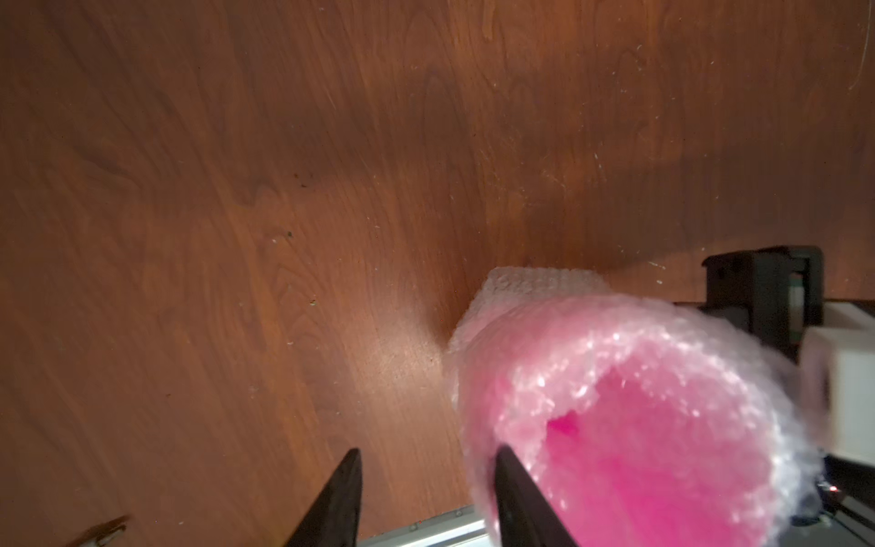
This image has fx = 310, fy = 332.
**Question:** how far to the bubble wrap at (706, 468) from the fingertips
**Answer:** About 8.4 cm.

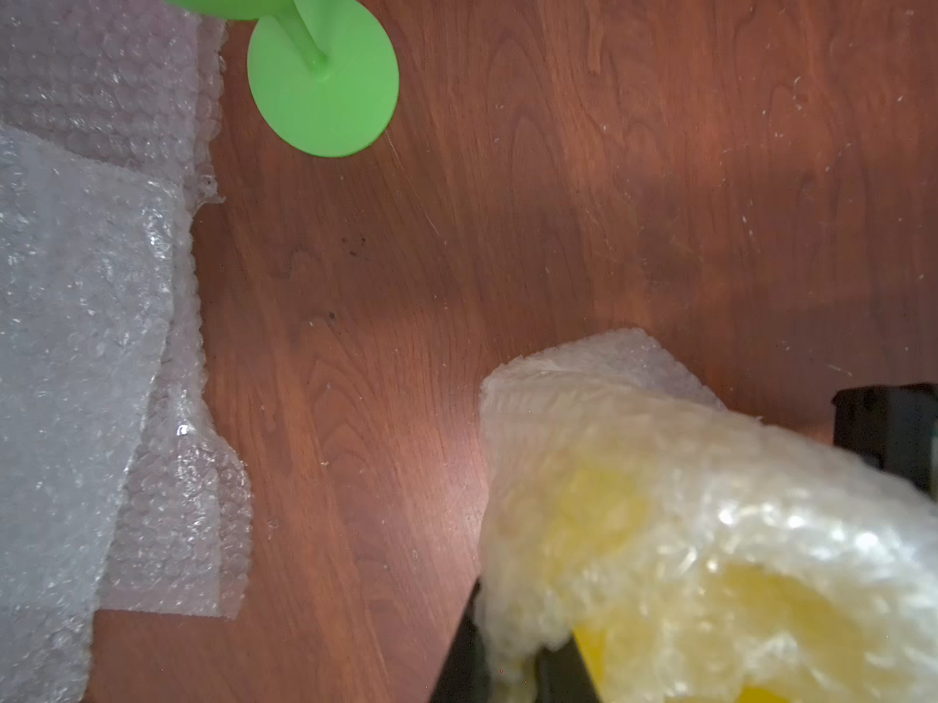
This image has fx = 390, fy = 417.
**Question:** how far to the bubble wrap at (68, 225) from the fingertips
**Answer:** About 26.1 cm.

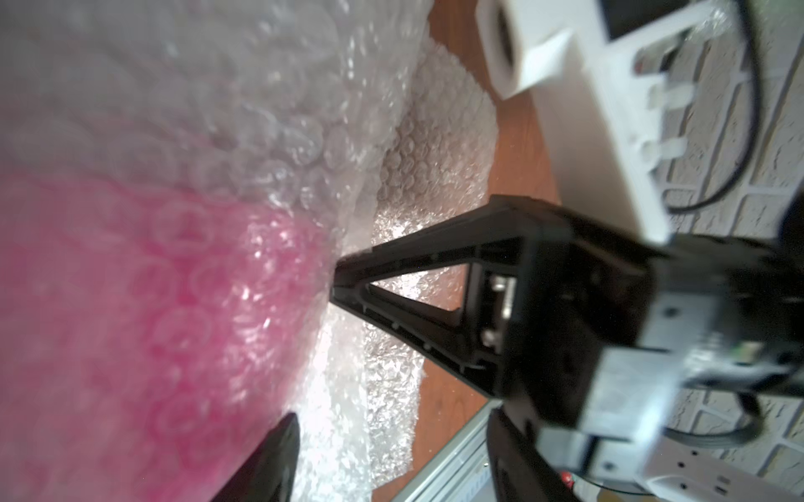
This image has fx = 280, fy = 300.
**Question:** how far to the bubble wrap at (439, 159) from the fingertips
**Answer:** About 15.6 cm.

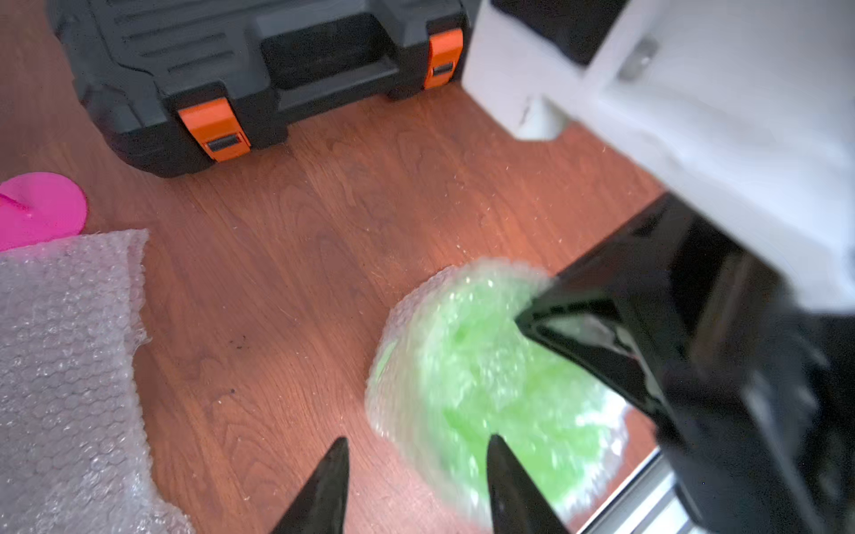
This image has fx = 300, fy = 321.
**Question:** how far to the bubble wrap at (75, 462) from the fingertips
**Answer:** About 29.3 cm.

